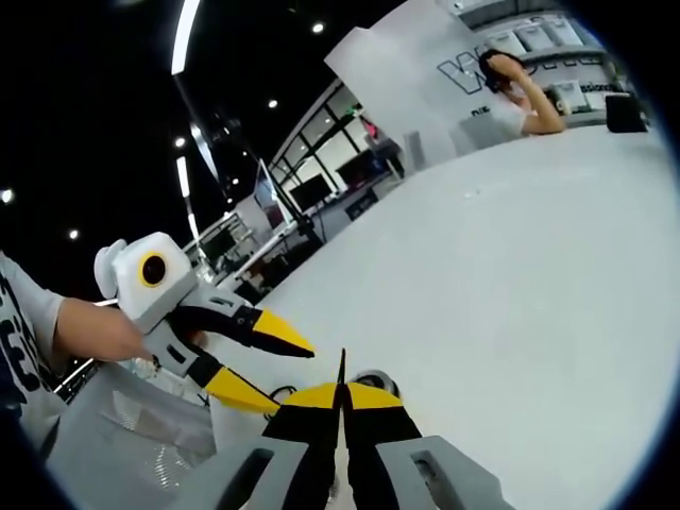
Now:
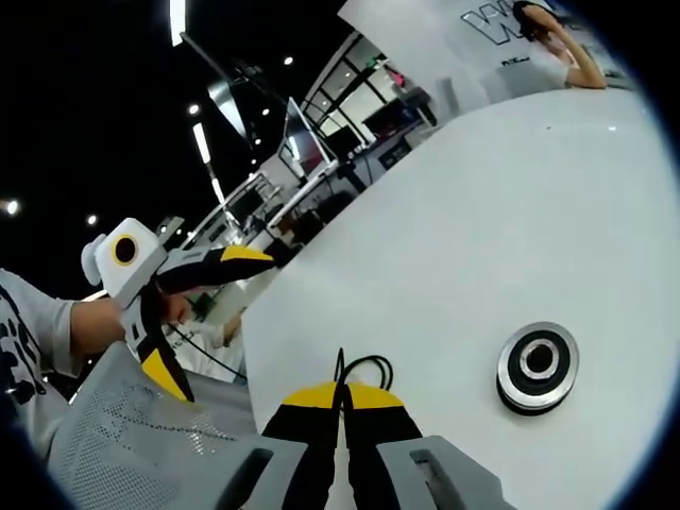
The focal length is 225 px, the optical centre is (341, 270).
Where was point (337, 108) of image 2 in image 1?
[313, 155]
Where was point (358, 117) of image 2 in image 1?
[332, 165]
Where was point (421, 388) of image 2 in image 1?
hidden
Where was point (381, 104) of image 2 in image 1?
[355, 153]
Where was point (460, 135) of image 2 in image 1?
[408, 198]
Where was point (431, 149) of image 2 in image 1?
[381, 211]
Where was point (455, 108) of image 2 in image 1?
[420, 162]
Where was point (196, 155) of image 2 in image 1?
[176, 188]
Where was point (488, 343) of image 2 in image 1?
[351, 379]
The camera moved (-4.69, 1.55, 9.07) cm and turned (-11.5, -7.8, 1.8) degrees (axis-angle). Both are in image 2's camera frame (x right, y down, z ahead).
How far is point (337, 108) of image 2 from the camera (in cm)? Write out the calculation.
Match in image 1: (313, 155)
Lens distortion: too large to triangulate
Depth ~ 329.9 cm
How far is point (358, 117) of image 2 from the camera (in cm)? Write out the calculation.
Match in image 1: (332, 165)
Lens distortion: too large to triangulate
Depth ~ 320.8 cm
